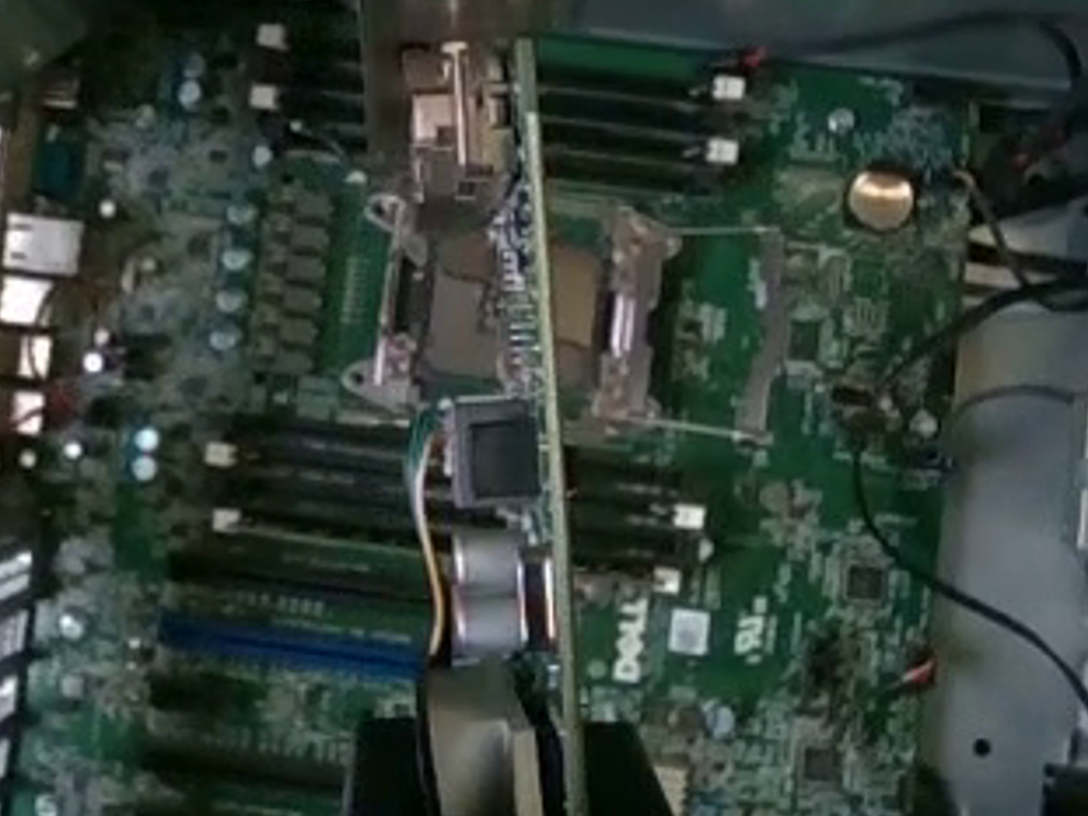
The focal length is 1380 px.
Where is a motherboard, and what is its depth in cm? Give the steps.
Pixel: (243, 341)
Endpoints: (5, 424), (853, 484)
Apparent span = sqrt((853 - 5)**2 + (484 - 424)**2) = 850 px
Real span ~ 27.1 cm
Distance from the camera = focal length * real span / apparent span = 1380 * 27.1 / 850 = 44.0 cm
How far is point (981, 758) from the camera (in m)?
0.44
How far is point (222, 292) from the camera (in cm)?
45.0
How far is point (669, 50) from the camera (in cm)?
44.8
